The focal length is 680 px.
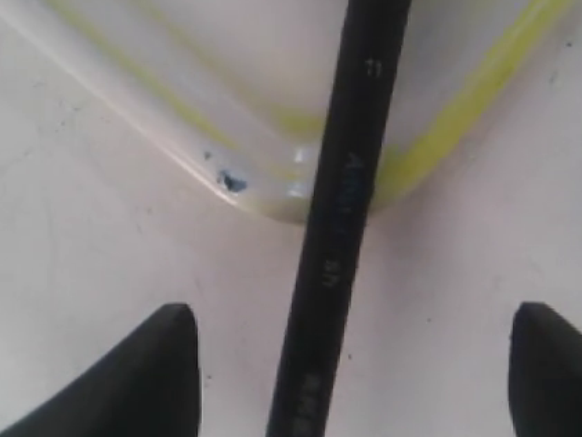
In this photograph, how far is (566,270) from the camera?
150 millimetres

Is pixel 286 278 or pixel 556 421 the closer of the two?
pixel 556 421

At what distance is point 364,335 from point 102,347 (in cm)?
5.5

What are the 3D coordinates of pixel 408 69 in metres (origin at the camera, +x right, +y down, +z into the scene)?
(0.026, -0.033, 0.147)

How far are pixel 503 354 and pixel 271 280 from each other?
0.05m

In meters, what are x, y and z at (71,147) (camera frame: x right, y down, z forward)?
(-0.046, -0.015, 0.147)

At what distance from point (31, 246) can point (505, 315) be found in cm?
10.2

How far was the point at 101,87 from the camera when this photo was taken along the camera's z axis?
144 mm

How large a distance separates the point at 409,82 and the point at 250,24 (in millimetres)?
37

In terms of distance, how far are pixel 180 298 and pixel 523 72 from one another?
9.1 centimetres

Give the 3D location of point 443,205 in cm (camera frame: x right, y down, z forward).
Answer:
(3.4, -0.3, 15.0)

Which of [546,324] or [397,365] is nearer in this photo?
[546,324]

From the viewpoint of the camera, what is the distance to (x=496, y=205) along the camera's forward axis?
0.15 meters

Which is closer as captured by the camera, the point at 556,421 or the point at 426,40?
the point at 556,421

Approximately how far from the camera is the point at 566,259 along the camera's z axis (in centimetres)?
15.0

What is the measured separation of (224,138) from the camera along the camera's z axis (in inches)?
5.57

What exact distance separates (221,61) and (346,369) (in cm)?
7.2

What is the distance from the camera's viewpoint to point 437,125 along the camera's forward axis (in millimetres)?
142

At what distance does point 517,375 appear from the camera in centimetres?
11.5

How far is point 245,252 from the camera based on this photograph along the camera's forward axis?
0.15 meters

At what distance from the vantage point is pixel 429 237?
0.15 m
